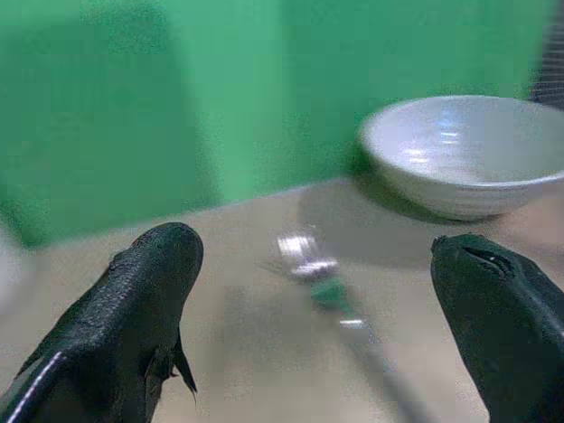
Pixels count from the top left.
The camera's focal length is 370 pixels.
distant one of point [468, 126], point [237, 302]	Point [468, 126]
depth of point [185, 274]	9 cm
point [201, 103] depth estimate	31 cm
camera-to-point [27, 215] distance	33 cm
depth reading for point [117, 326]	6 cm
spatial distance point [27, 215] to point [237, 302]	21 cm
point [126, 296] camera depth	7 cm
